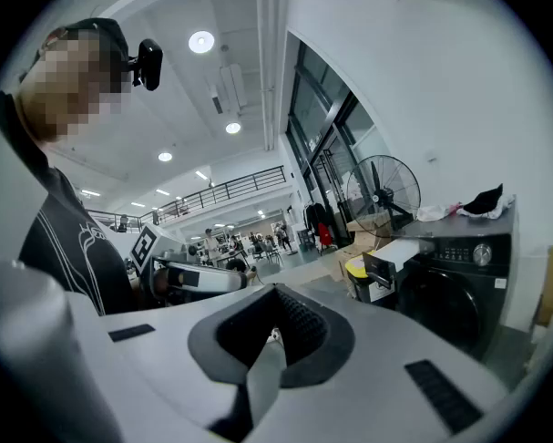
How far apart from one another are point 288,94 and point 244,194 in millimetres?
4076

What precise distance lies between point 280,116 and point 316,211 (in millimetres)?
3538

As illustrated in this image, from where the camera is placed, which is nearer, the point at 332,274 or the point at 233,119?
the point at 332,274

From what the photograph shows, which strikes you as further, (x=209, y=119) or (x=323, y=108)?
(x=209, y=119)

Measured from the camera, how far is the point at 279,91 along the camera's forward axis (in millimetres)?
3123

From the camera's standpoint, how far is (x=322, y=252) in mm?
3712

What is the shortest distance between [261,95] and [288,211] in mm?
4473

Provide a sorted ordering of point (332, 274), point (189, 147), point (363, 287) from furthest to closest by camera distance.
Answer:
point (189, 147) → point (332, 274) → point (363, 287)

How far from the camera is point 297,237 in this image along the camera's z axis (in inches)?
206.46

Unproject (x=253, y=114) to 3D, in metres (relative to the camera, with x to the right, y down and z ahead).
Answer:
(-0.825, -3.891, 4.197)

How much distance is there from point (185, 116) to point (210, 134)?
1.240 metres

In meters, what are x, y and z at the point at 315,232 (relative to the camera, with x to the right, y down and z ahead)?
(1.123, 0.328, 3.859)

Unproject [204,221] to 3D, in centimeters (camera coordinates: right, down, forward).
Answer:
(-322.6, -1.0, 575.3)

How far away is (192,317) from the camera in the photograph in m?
0.055

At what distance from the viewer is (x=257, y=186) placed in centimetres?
583.3

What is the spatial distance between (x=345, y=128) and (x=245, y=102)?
3505 millimetres

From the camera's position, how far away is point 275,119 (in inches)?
174.50

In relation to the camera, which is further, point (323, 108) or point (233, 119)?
point (233, 119)

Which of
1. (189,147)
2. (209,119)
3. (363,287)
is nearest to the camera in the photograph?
(363,287)

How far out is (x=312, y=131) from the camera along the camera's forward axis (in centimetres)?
342.1

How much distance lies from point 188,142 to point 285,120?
147.14 inches

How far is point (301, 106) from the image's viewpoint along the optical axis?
3.352 m

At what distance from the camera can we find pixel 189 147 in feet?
14.445
